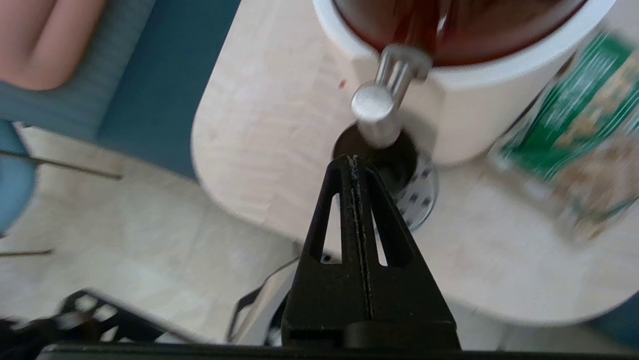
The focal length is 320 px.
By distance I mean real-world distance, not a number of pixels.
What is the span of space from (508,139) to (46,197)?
2194 millimetres

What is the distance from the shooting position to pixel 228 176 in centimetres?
50.4

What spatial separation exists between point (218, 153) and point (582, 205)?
1.590 feet

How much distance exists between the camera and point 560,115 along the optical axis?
1.055 ft

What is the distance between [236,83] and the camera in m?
0.53

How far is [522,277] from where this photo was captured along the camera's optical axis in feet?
1.21

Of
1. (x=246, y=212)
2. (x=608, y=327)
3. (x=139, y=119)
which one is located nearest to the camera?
(x=246, y=212)

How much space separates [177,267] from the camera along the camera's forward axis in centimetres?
138.2

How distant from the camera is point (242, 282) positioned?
4.171 feet

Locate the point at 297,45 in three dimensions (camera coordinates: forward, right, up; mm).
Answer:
(513, -38, 220)

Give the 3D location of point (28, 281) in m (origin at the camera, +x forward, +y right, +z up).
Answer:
(1.645, -1.528, -0.519)

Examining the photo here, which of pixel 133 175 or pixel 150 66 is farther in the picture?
pixel 133 175

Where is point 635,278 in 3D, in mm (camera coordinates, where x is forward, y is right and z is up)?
(336, 337, -104)

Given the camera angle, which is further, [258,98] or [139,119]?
[139,119]

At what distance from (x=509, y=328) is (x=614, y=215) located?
76.4 centimetres

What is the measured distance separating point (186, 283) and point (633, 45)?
4.854 feet

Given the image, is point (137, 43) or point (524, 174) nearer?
point (524, 174)

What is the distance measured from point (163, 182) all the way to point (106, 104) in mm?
544

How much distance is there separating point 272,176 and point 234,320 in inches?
29.36

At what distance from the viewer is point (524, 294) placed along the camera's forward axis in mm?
364

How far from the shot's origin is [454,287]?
0.39 metres

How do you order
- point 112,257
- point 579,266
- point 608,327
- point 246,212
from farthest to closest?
point 112,257 > point 608,327 > point 246,212 > point 579,266

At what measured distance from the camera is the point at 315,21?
1.671 feet
